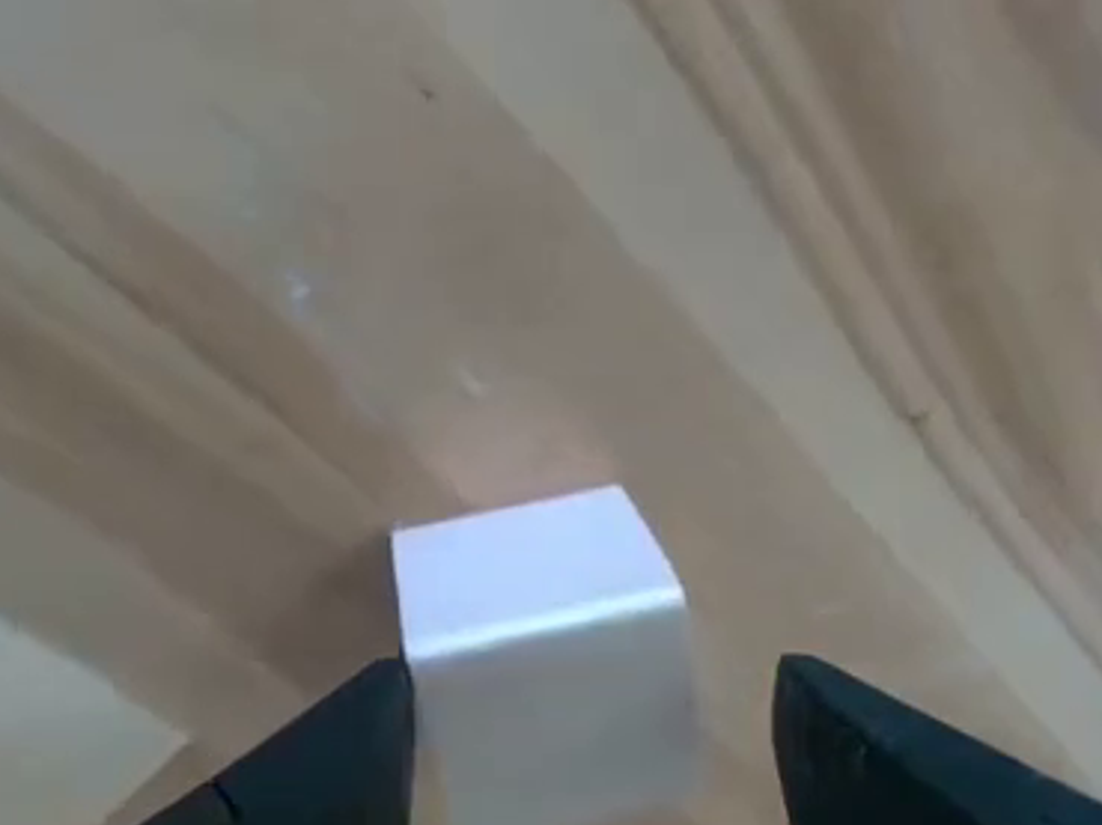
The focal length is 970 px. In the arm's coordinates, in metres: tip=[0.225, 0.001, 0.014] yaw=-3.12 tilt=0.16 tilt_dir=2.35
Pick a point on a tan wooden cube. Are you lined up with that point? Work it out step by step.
Tan wooden cube: at (540, 656)
Going straight down, the gripper lands at: (607, 696)
Gap right in the picture ≈ -0.008 m
Gap up in the picture ≈ 0.008 m
Picture right, in the arm's axes = (cos(yaw), sin(yaw)) = (cos(-3.12), sin(-3.12)) = (-1.000, -0.022)
Picture up, in the arm's axes = (-sin(yaw), cos(yaw)) = (0.022, -1.000)
Move = gap right × picture right + gap up × picture up = -0.008 × (-1.000, -0.022) + 0.008 × (0.022, -1.000) = (0.008, -0.008) m
Target = tip + move = (0.225, 0.001) + (0.008, -0.008) = (0.233, -0.007) m
Distance to move = √(0.008² + (-0.008)²) = 0.011 m
Lined up (within 0.02 m)? 0.011 < 0.02, so yes
